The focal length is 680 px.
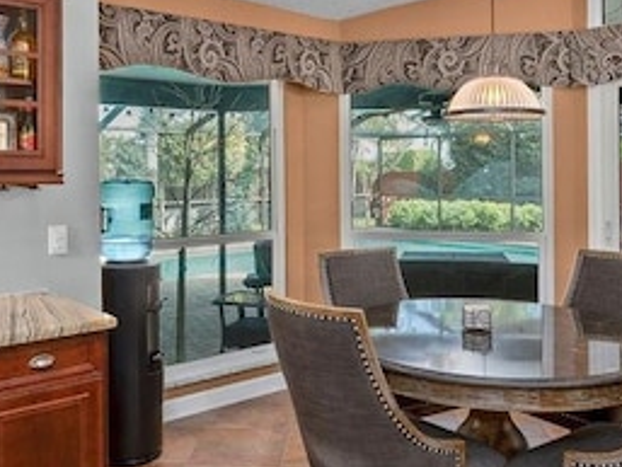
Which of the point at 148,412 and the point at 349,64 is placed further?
the point at 349,64

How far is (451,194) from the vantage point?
4.52 metres

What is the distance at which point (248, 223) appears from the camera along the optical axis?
14.5 feet

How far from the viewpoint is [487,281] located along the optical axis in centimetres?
452

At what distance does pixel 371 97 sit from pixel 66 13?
2.39m

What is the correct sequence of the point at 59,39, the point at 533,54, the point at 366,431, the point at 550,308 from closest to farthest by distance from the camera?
the point at 366,431 < the point at 59,39 < the point at 550,308 < the point at 533,54

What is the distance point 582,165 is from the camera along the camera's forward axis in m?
4.07

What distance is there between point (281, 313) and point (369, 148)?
278 centimetres

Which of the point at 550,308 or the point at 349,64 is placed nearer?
the point at 550,308

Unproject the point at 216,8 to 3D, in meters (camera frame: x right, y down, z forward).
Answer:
(-0.57, -1.38, 4.04)

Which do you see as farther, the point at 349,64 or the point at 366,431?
the point at 349,64

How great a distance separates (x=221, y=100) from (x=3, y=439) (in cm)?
257

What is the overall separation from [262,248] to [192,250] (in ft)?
1.69

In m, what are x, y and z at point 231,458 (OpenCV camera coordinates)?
(-0.39, 1.09, 3.47)

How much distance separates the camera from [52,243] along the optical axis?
287 centimetres

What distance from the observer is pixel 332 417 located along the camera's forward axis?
213 cm

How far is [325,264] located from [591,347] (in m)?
1.31

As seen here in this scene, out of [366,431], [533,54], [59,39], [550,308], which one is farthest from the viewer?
[533,54]

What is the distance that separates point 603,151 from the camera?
4.01 metres

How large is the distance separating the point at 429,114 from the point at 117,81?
205 centimetres

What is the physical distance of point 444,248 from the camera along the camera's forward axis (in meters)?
4.61

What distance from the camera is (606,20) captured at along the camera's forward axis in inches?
153

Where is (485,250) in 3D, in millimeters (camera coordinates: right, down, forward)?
(1144, 94, 4501)
